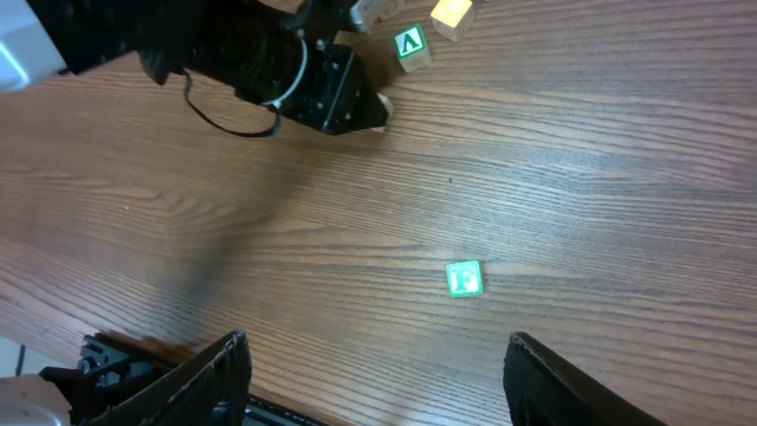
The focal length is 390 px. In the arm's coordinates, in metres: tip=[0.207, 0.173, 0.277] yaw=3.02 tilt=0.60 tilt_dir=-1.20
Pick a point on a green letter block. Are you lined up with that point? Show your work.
Green letter block: pixel (465, 278)
Where the gripper would land if it went straight down: (466, 276)
Offset right in the picture: about -0.001 m
Offset up in the picture: about -0.002 m
Picture right, in the arm's axes = (cos(yaw), sin(yaw)) = (cos(3.02), sin(3.02)) = (-0.993, 0.121)
Picture up, in the arm's axes = (-sin(yaw), cos(yaw)) = (-0.121, -0.993)
Move = offset right * picture right + offset up * picture up = -0.001 * (-0.993, 0.121) + (-0.002) * (-0.121, -0.993) = (0.001, 0.002) m
New position = tip + move = (0.207, 0.173) + (0.001, 0.002) = (0.208, 0.175) m
Distance to move = sqrt(0.001^2 + 0.002^2) = 0.002 m
Lined up (within 0.02 m)? 0.002 < 0.02, so yes
